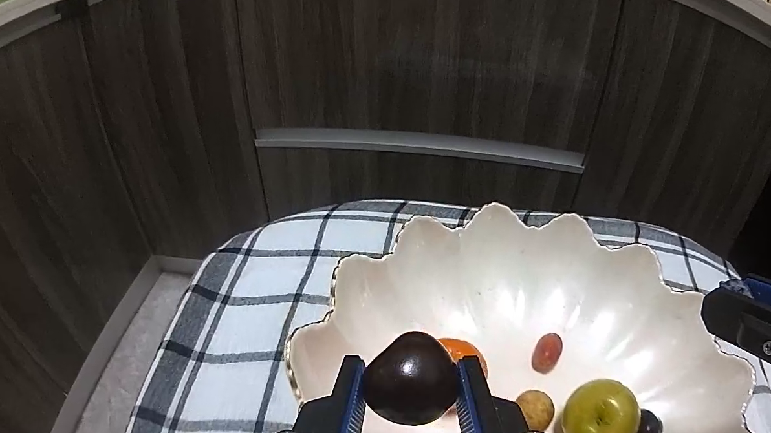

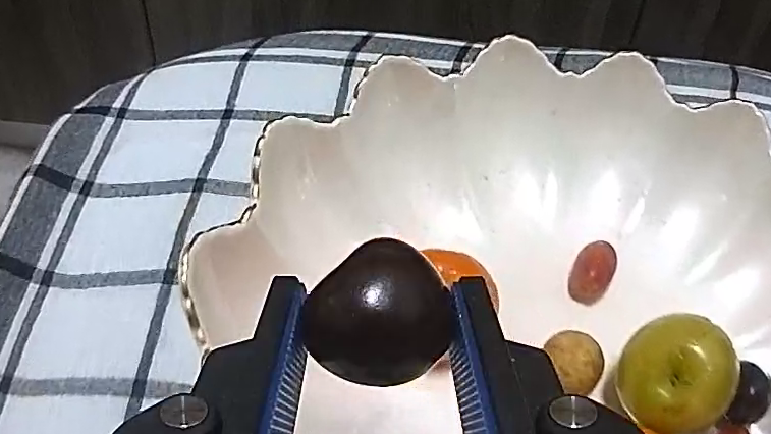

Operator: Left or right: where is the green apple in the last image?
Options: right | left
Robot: right
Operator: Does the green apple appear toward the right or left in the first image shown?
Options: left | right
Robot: right
